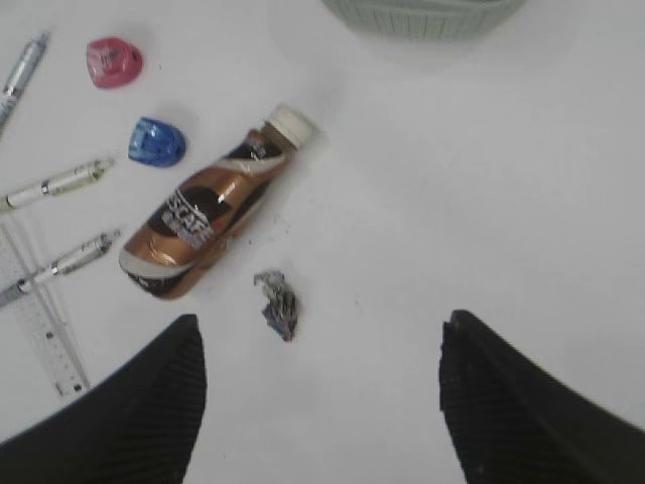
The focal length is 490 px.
what is distance of point 304,149 to the camera
Use millimetres. Just the number.
Answer: 380
Range to point 601,324 (millimetres)? Just the number.
Answer: 343
How far away from the viewer does point 31,84 sit (millimetres)? Just the number.
Answer: 419
What is the Euclidean distance between point 448,168 and point 601,324 (millimetres)? Just the number.
Answer: 149
Given 200 millimetres, is point 348,402 nearer the camera than that? Answer yes or no.
Answer: no
From where this photo was taken, how far away is point 37,88 (millimetres)? Just the number.
Answer: 418
How far from the camera would you say point 378,260 is (millimetres)? Just the number.
Answer: 369
is the camera less than 500 millimetres away from point 448,168
Answer yes or no.
Answer: yes
